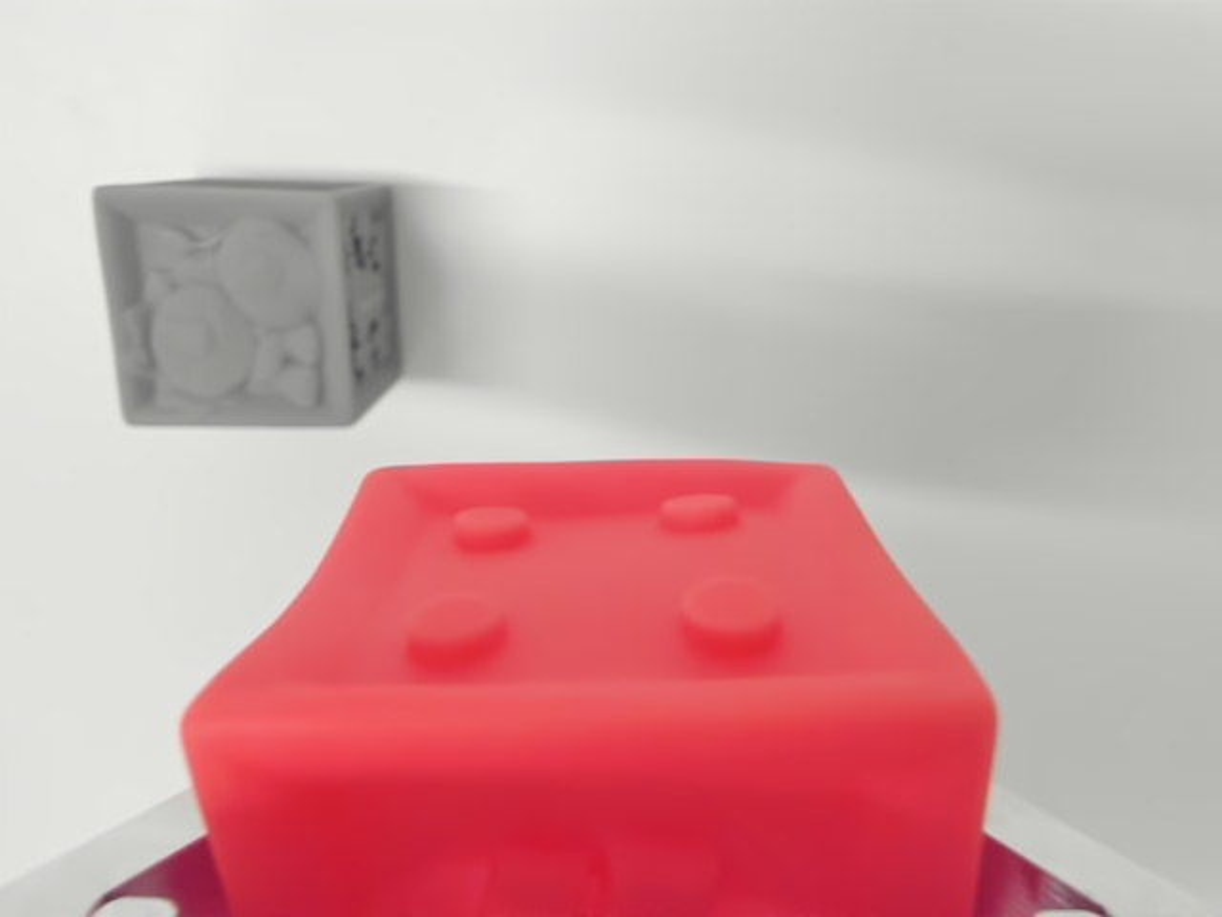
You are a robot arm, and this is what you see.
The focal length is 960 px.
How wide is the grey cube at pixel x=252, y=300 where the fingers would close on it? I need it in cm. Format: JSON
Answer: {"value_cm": 7.0}
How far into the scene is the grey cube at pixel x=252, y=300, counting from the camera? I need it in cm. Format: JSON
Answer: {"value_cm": 22.3}
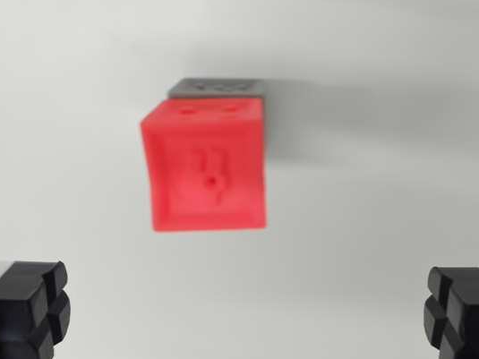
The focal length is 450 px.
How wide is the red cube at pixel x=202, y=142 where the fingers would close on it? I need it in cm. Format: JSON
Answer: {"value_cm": 5.2}
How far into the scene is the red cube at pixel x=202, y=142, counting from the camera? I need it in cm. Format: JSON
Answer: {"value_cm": 20.4}
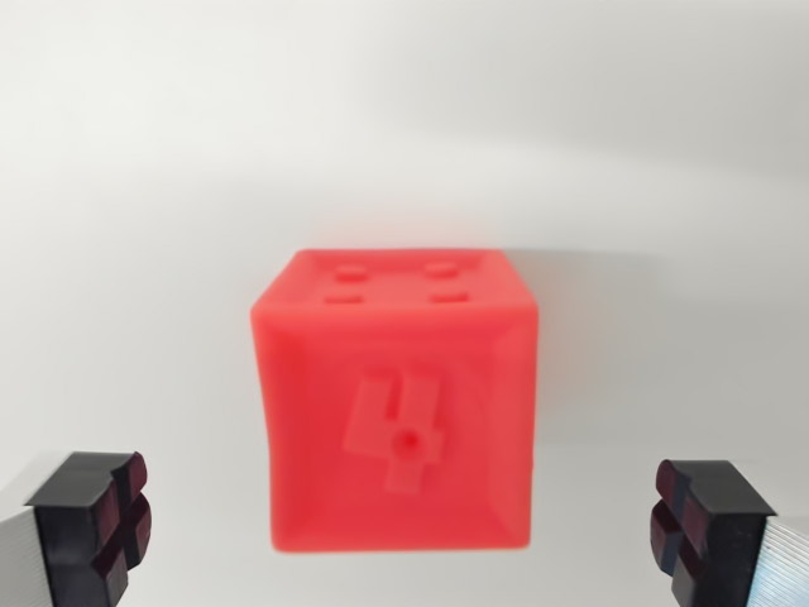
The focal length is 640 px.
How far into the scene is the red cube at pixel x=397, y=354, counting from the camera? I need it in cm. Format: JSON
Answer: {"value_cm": 12.5}
